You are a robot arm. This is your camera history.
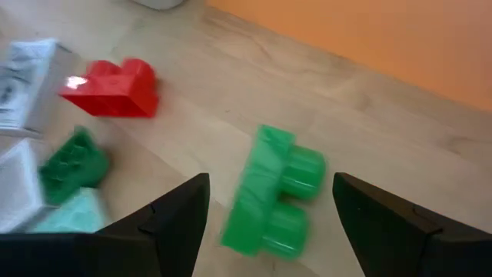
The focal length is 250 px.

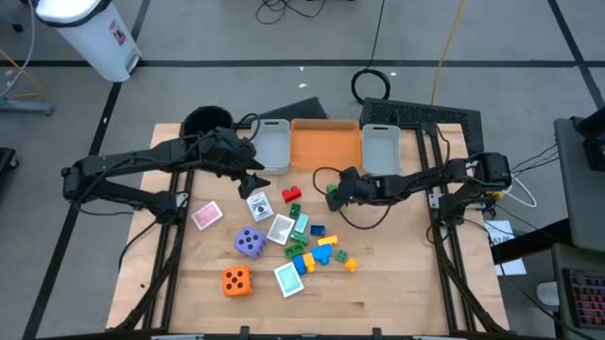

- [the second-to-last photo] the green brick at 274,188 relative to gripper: 3 millimetres right / 10 millimetres down / 10 millimetres forward.
